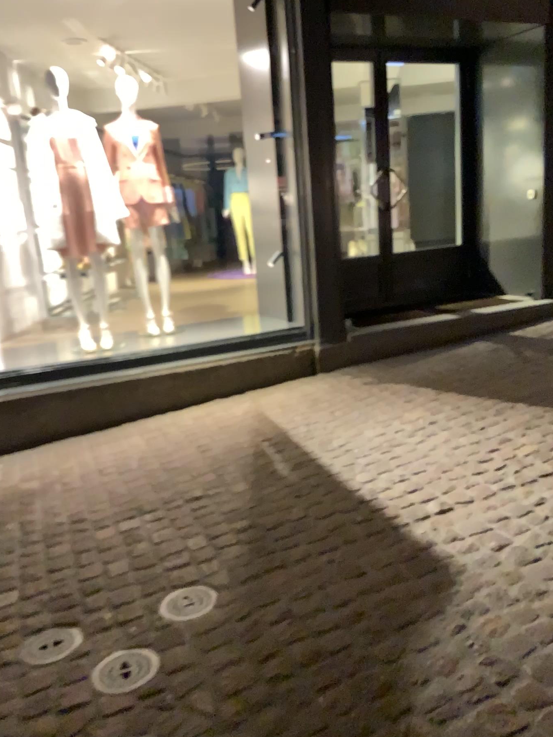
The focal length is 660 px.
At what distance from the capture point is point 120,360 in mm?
4429

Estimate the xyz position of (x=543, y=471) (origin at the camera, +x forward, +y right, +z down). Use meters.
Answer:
(2.93, 1.18, 0.45)

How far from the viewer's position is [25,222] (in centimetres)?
426

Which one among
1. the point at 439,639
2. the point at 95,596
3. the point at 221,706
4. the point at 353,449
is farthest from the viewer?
the point at 353,449

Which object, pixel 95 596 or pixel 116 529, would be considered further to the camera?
pixel 116 529

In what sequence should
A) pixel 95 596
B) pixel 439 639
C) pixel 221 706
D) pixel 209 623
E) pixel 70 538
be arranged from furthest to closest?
pixel 70 538
pixel 95 596
pixel 209 623
pixel 439 639
pixel 221 706

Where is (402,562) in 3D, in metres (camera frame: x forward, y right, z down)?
(2.40, 0.46, 0.70)

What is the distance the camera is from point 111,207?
15.1ft

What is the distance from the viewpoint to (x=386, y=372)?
4616 mm

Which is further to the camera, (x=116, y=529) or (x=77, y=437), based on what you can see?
(x=77, y=437)

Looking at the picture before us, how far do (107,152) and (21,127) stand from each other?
58 cm

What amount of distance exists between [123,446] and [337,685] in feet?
7.89

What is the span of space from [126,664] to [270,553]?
72 cm

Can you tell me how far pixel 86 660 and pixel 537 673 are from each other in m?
1.35

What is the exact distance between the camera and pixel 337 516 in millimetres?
2802

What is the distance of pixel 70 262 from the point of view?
4.47 metres

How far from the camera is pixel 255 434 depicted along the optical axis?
3868 millimetres

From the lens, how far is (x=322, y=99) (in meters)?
4.63

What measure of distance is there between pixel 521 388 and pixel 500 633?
7.41 ft

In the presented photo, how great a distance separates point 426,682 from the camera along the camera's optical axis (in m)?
1.81

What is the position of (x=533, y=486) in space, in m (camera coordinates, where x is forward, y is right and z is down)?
(2.80, 1.09, 0.50)

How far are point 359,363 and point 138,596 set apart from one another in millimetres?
2939

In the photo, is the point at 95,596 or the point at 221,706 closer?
the point at 221,706
